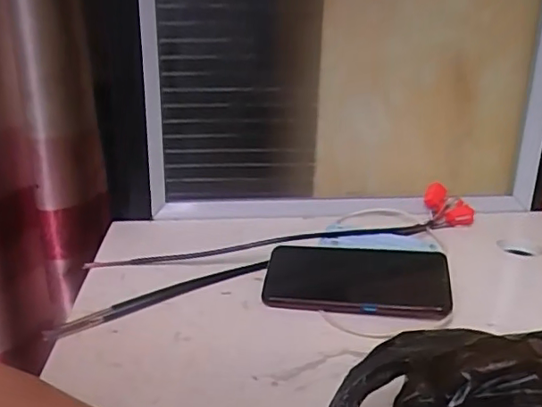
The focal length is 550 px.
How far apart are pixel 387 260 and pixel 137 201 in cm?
31.0

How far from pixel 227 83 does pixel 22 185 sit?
31.9 cm

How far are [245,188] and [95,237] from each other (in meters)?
0.22

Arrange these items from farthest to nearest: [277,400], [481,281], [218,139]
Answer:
[218,139], [481,281], [277,400]

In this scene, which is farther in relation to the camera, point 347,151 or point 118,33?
point 347,151

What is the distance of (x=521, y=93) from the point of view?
0.93 meters

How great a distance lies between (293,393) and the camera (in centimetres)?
38.3

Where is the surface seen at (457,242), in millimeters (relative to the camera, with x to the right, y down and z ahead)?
(215, 45, 643)

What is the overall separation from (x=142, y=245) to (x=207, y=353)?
27.6 cm

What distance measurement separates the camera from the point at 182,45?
1.986 feet

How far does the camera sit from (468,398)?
307mm

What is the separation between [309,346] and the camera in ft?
1.41

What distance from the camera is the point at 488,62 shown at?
829 millimetres

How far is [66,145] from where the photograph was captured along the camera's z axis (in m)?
0.75

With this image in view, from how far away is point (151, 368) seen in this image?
1.319 feet

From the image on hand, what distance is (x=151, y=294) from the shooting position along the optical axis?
49.9 centimetres

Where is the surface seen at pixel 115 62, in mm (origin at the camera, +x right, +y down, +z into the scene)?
(-174, -157, 621)

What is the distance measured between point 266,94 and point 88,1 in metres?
0.23

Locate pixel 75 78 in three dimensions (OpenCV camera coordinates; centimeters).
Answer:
(-24.8, -15.9, 70.1)

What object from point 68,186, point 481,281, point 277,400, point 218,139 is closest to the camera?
point 277,400

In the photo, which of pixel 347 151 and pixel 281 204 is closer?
pixel 281 204

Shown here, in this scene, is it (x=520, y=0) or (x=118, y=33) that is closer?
(x=118, y=33)

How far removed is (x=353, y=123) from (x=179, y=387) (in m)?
0.46
